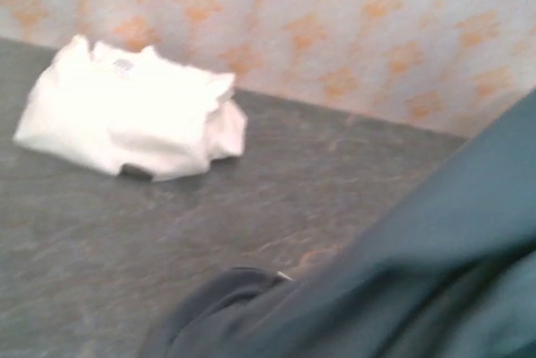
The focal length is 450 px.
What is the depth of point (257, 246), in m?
0.482
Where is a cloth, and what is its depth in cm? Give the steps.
Position in the image: (111, 110)
Edge pixels: (38, 81), (243, 147)
Size in the image = √((243 - 38)² + (147 - 81)²) = 215 px
Physical size ≈ 24.2 cm
Distance from the camera = focal length · physical size / size in the image = 450 · 24.2 / 215 = 50.7 cm
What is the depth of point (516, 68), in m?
0.613
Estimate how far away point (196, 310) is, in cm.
40.2
